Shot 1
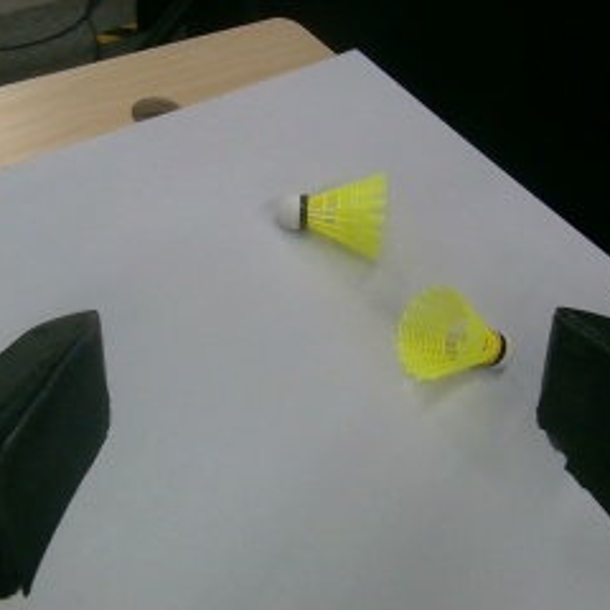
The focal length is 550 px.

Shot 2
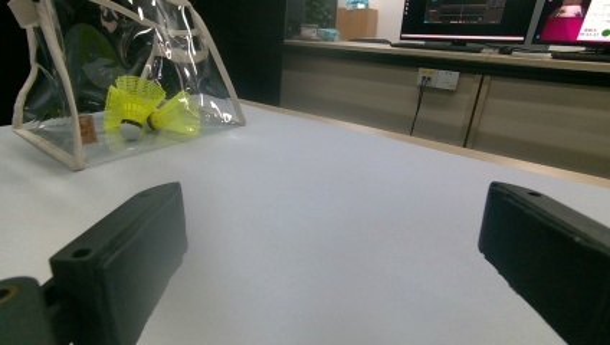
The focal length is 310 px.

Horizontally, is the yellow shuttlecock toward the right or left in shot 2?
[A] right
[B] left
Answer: B
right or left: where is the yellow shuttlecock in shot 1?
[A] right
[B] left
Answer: A
